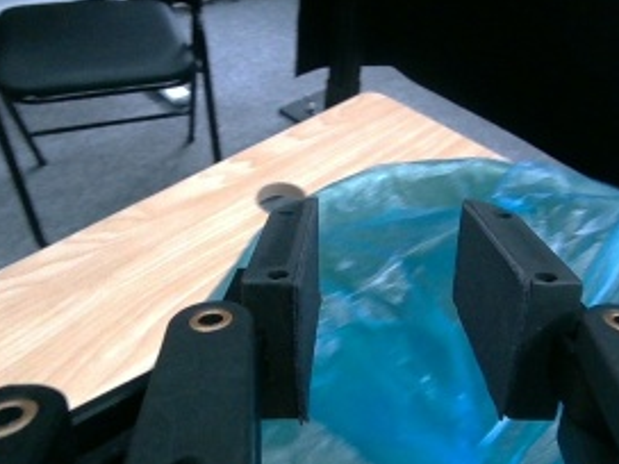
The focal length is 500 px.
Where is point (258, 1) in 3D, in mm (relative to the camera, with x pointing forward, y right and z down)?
(2405, -246, -1124)

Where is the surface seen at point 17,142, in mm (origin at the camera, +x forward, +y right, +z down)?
(1489, -848, -262)

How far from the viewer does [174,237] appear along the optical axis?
0.450m

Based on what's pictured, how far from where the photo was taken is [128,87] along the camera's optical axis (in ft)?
3.319

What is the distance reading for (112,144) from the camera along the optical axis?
1524 mm

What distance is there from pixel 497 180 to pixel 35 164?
150.2 cm

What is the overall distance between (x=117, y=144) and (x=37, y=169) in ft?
0.737

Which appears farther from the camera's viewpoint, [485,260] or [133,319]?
[133,319]

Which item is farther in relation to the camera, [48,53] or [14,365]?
[48,53]

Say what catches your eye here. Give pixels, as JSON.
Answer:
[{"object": "blue plastic bag", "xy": [397, 328]}]

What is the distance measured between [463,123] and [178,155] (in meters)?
0.923

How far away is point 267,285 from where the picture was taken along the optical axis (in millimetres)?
74

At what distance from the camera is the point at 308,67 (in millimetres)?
1529

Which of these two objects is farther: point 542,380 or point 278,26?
point 278,26

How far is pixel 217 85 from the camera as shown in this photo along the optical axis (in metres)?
1.816

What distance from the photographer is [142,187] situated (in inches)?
54.73

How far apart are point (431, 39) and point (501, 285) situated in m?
1.469

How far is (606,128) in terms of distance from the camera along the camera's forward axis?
1.143 meters
